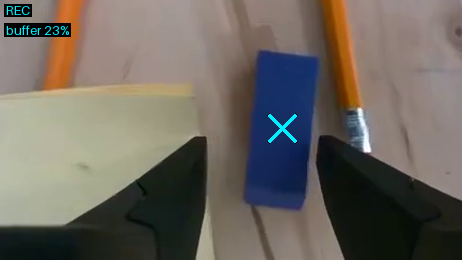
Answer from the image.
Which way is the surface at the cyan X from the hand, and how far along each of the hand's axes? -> right: 3 millimeters, up: 9 millimeters, forward: 0 millimeters
